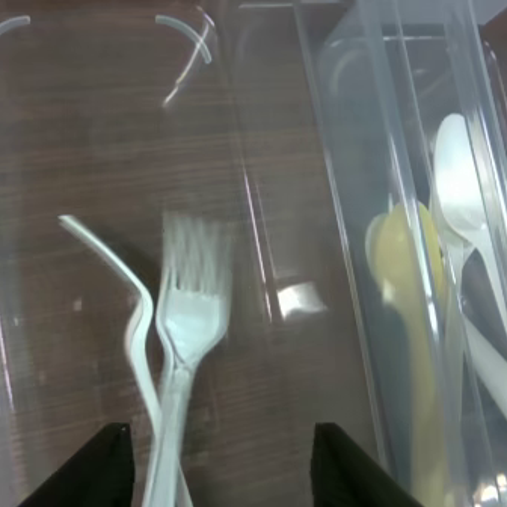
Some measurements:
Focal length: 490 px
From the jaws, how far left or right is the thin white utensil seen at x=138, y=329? 37 millimeters to the left
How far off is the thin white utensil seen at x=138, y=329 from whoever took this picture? 207 millimeters
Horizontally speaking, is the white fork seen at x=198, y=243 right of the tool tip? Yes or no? no
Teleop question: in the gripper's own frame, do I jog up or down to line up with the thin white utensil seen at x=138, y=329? down
